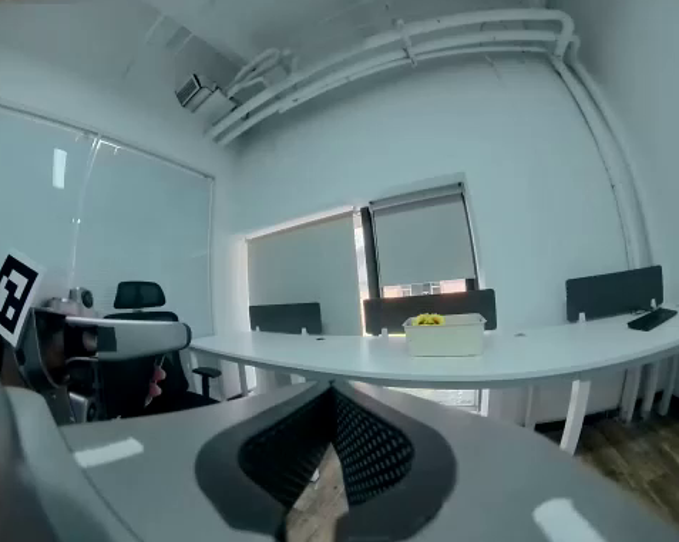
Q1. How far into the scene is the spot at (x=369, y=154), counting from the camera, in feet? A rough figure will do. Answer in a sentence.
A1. The camera is 5 ft from the spot at (x=369, y=154).

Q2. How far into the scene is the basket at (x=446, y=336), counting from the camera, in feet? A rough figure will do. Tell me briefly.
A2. About 3 ft from the camera.

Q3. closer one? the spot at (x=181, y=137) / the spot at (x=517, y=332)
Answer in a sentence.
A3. That's the spot at (x=517, y=332).

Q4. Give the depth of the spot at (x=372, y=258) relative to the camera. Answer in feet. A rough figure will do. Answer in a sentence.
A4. The depth is 6 ft.

